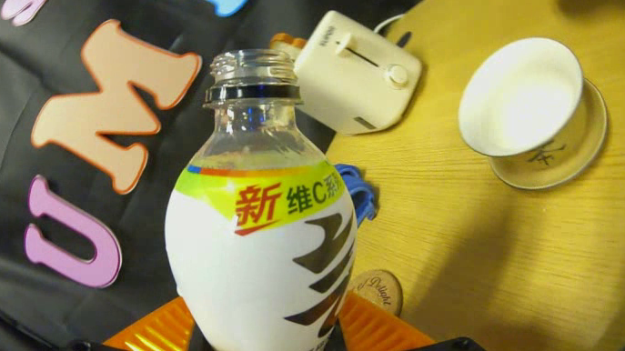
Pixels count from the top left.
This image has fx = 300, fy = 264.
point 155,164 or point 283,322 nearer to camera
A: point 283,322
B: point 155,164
A: point 283,322

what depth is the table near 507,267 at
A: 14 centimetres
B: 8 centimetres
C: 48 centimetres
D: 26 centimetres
A: 14 centimetres

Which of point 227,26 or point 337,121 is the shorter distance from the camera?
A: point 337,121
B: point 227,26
A: point 337,121

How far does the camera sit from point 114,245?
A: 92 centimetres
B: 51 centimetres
B: 51 centimetres

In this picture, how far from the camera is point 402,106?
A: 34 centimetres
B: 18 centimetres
A: 34 centimetres

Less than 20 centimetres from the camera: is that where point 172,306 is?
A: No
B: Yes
B: Yes

